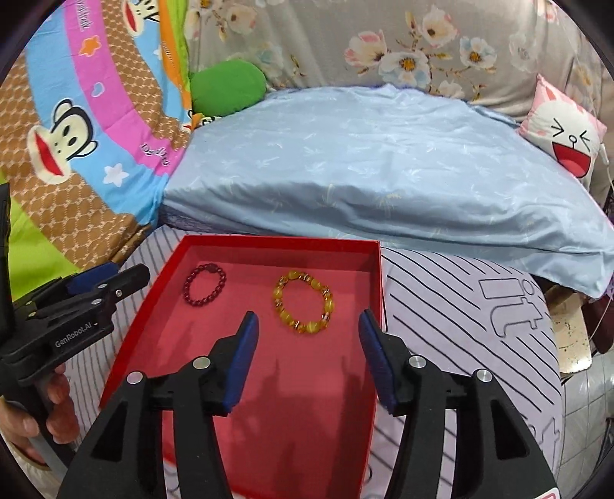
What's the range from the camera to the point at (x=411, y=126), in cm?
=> 50.3 centimeters.
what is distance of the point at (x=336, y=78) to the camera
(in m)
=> 0.810 meters.
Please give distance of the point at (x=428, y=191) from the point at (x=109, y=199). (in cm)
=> 59.6 centimeters.
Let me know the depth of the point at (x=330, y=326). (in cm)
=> 22.7 centimeters.
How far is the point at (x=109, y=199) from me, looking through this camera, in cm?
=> 35.4 centimeters.
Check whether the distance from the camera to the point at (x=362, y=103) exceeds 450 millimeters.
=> Yes.
